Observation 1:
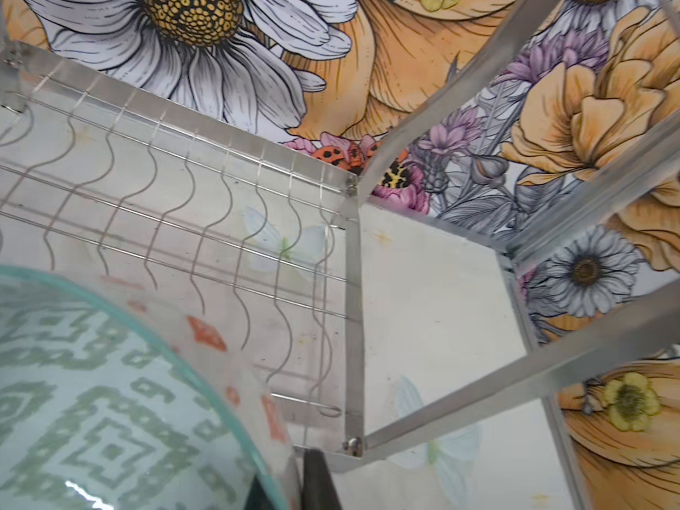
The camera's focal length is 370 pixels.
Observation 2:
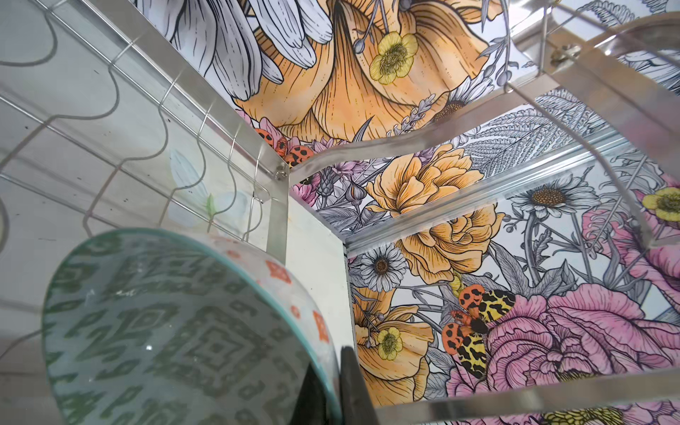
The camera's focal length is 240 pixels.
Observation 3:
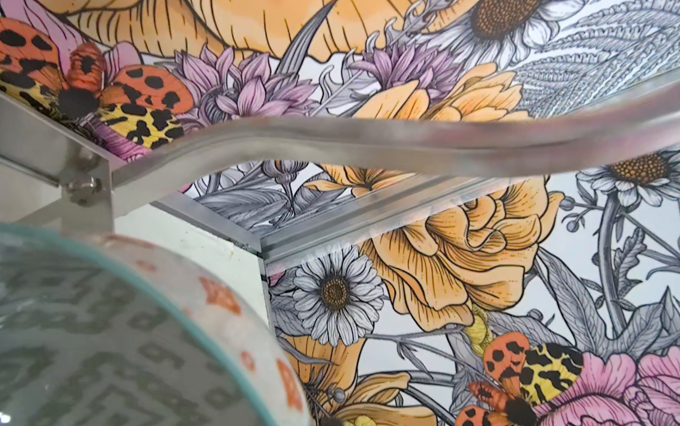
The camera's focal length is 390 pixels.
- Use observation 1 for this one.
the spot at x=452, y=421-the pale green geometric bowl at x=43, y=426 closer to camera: The pale green geometric bowl at x=43, y=426
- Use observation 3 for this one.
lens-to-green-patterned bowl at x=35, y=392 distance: 109 mm
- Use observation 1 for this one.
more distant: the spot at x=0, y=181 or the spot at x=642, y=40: The spot at x=642, y=40
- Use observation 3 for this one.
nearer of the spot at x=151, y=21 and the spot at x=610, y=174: The spot at x=151, y=21
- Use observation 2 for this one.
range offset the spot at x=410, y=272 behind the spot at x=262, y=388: 435 mm
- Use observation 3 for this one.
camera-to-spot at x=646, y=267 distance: 423 mm
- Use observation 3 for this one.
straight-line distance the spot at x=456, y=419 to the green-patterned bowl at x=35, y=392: 415 mm
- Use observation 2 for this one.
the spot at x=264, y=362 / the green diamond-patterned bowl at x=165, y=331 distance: 51 mm
